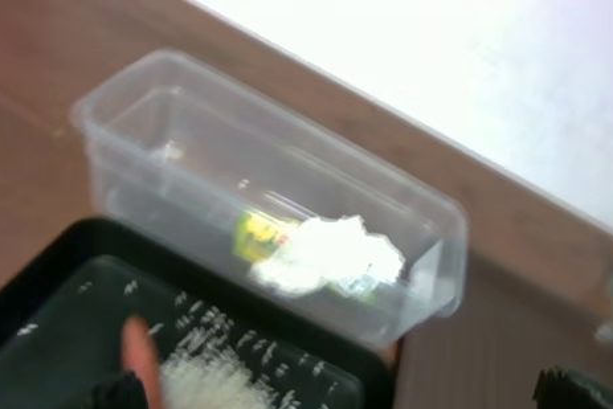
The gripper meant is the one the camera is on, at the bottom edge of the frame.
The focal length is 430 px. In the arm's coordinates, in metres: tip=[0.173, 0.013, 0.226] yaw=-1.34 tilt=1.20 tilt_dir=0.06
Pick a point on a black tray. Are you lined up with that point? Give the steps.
Black tray: at (65, 297)
Going straight down, the gripper lands: below the picture
Offset right in the picture ~ -0.112 m
Offset up in the picture ~ 0.132 m
Picture right, in the arm's axes = (cos(yaw), sin(yaw)) = (cos(-1.34), sin(-1.34)) = (0.229, -0.973)
Picture up, in the arm's axes = (-sin(yaw), cos(yaw)) = (0.973, 0.229)
Move = offset right * picture right + offset up * picture up = -0.112 * (0.229, -0.973) + 0.132 * (0.973, 0.229) = (0.103, 0.139) m
Goal = tip + move = (0.173, 0.013) + (0.103, 0.139) = (0.276, 0.152) m
Length of the move = sqrt(0.103**2 + 0.139**2) = 0.173 m
Lined up (within 0.02 m)? 0.173 >= 0.02, so no
